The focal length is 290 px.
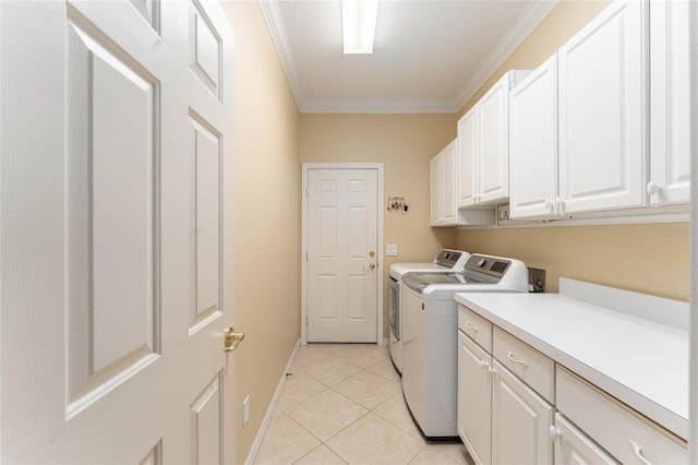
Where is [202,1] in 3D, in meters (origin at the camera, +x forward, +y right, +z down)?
(0.75, -0.38, -0.60)

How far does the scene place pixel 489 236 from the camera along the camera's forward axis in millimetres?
2604

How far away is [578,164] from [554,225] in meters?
0.66

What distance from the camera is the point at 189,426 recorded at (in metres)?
0.68

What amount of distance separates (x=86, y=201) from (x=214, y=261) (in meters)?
0.44

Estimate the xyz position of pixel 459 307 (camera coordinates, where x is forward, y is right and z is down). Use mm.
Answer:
(1661, 632, 427)

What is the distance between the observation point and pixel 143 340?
20.8 inches

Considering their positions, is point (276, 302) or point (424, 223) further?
point (424, 223)

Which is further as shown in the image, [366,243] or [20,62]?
[366,243]

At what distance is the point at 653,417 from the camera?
632mm

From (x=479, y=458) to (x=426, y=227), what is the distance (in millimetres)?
2248

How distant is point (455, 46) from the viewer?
236 centimetres

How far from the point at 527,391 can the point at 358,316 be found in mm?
2348

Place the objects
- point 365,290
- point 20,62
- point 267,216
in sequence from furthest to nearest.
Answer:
point 365,290 > point 267,216 > point 20,62

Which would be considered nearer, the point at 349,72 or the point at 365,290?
the point at 349,72

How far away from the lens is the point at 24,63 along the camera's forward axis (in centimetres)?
32

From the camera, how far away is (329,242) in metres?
3.33

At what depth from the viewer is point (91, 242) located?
426mm

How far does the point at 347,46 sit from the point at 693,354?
2473 mm

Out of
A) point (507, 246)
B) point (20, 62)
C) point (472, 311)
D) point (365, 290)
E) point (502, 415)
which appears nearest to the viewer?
point (20, 62)

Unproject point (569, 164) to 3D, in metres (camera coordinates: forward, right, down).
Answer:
(1.27, 0.97, -0.30)

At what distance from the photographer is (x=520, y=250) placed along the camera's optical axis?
84.0 inches

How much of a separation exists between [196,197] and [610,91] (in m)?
1.45
